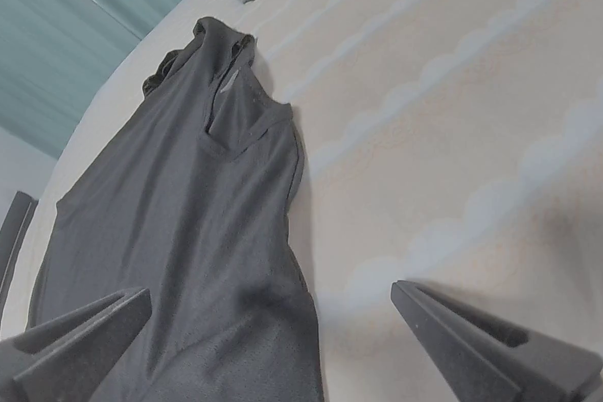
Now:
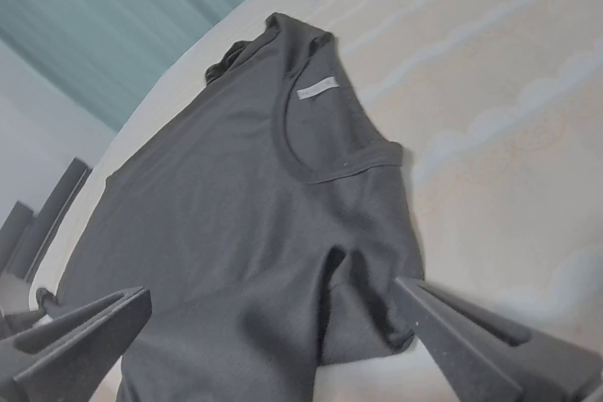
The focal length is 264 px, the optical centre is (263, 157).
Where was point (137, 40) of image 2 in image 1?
[69, 59]
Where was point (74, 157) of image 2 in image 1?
[17, 191]
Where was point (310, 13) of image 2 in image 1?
[238, 18]
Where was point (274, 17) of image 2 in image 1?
[201, 21]
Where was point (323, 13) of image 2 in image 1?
[250, 17]
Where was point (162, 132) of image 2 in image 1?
[106, 150]
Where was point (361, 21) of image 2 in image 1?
[284, 22]
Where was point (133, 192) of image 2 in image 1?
[86, 214]
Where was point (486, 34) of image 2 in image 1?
[392, 23]
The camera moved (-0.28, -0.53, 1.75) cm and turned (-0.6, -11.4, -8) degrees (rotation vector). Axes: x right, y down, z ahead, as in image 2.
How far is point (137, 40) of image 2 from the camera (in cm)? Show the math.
Same point in image 1: (69, 59)
Lens distortion: too large to triangulate
Estimated depth ≈ 175.3 cm
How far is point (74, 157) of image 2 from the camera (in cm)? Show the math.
Same point in image 1: (17, 191)
Lens distortion: too large to triangulate
Estimated depth ≈ 216.9 cm
